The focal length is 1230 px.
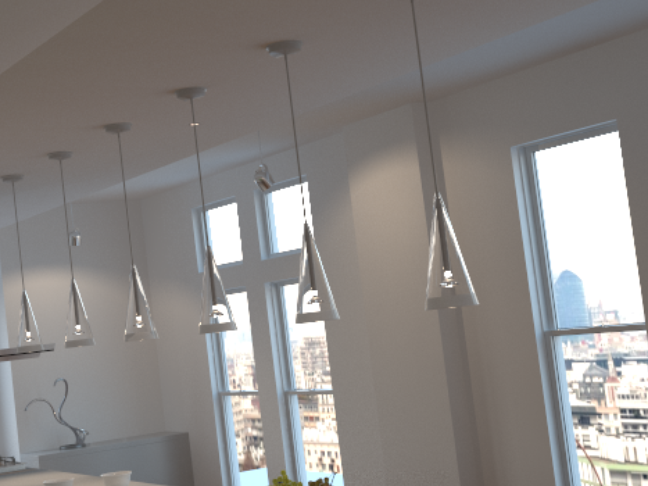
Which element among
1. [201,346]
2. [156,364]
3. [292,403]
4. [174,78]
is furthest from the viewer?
[156,364]

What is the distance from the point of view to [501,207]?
679 centimetres

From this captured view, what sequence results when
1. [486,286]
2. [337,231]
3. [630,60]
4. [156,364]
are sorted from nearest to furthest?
1. [630,60]
2. [486,286]
3. [337,231]
4. [156,364]

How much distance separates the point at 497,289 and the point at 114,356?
14.1 feet

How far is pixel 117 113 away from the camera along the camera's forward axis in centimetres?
527

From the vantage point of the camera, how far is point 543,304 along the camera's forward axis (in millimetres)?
6691

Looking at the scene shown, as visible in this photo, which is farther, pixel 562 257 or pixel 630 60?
pixel 562 257

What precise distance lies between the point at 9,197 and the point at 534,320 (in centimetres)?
336

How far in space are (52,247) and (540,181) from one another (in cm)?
470

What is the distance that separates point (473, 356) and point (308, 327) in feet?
6.05

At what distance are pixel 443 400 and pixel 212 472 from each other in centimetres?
315

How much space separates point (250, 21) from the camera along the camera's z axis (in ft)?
13.1

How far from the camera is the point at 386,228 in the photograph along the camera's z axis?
7.44 metres

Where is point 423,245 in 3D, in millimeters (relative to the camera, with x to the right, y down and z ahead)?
(566, 11, 7158)

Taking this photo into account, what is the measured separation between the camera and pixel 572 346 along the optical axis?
21.5ft

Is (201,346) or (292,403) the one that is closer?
(292,403)

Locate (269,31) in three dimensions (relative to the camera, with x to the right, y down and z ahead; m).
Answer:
(-0.18, -0.71, 4.15)

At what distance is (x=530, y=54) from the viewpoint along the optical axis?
6.17m

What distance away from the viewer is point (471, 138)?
22.8 feet

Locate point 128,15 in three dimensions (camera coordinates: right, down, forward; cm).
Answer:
(-59, -69, 370)

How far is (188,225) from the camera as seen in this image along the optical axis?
977cm

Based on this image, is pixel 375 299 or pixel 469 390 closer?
pixel 469 390

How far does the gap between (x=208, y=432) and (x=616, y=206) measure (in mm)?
4479
